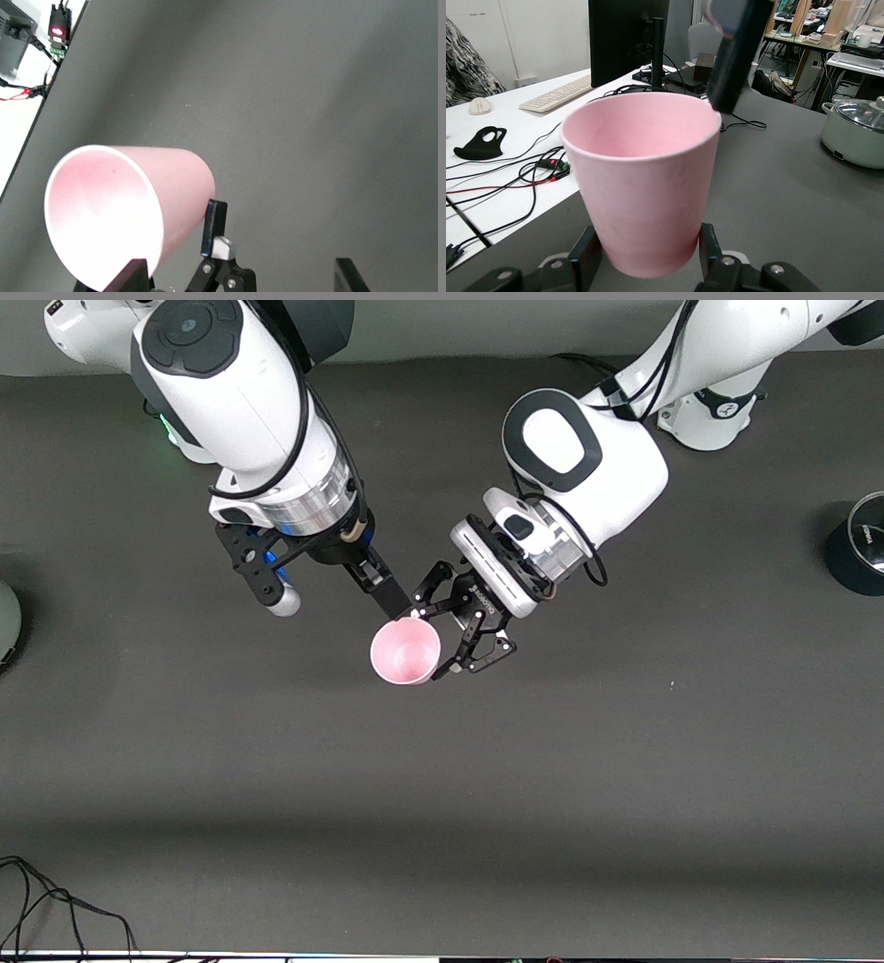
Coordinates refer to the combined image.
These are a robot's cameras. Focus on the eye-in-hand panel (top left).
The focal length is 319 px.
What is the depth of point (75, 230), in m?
0.184
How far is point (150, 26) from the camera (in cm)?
53.6
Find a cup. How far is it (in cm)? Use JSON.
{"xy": [132, 201], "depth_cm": 20.7}
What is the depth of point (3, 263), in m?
0.732
